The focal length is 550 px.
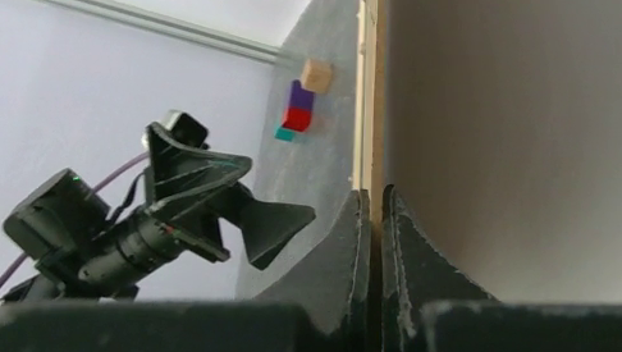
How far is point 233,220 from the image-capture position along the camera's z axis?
55.2 centimetres

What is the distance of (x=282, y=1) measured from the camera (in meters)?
0.96

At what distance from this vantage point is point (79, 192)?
0.51 meters

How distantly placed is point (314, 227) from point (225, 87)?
0.58m

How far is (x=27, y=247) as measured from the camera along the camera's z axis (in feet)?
1.69

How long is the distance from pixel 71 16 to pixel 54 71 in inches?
4.35

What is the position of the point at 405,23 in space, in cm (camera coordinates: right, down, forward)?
(8.6, -13.8, 48.7)

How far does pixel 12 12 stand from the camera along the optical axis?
102.5 cm

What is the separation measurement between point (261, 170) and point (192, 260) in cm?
20.9

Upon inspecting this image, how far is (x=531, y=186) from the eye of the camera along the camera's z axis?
0.895ft

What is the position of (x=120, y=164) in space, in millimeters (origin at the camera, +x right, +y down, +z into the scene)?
(-333, -23, 1038)

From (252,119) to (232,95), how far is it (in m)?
0.06

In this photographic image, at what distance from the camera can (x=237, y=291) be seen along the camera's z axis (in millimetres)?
980

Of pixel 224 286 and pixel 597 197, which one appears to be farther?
pixel 224 286

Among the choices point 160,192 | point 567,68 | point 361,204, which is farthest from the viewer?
point 160,192

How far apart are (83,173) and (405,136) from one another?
743 mm

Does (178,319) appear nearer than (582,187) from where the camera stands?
Yes

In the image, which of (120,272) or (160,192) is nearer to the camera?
(160,192)

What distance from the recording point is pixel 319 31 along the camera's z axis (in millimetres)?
787

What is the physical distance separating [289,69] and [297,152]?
0.23m

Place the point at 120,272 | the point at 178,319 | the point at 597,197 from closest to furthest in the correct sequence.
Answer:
the point at 178,319 < the point at 597,197 < the point at 120,272

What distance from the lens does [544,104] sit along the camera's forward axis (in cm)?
27.4

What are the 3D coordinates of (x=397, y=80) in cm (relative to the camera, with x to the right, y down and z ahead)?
(7.6, -8.4, 47.6)
